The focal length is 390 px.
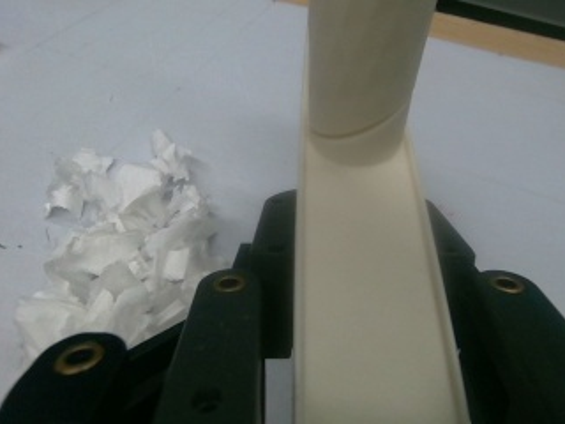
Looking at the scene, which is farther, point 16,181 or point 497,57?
point 497,57

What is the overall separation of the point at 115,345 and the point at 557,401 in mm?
64

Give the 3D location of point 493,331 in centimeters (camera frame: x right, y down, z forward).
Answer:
(3.4, 1.9, 5.9)

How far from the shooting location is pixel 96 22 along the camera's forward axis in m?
0.315

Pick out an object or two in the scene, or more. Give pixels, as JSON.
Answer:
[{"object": "scraps", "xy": [120, 248]}]

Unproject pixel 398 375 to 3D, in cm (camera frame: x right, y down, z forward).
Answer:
(1.9, 2.7, 6.3)

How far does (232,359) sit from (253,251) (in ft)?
0.102

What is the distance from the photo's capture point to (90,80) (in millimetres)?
266

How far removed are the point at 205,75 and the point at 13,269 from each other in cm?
16.5

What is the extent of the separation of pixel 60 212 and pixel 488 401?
0.653 ft

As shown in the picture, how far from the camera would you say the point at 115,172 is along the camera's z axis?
0.693 ft

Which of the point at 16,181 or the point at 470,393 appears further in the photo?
the point at 16,181

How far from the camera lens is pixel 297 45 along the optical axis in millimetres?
298

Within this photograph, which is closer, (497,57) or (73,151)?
(73,151)

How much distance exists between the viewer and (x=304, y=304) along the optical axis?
7.3cm

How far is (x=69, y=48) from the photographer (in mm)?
290

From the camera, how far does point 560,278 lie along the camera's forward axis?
0.171 metres

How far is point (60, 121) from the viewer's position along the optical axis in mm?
240
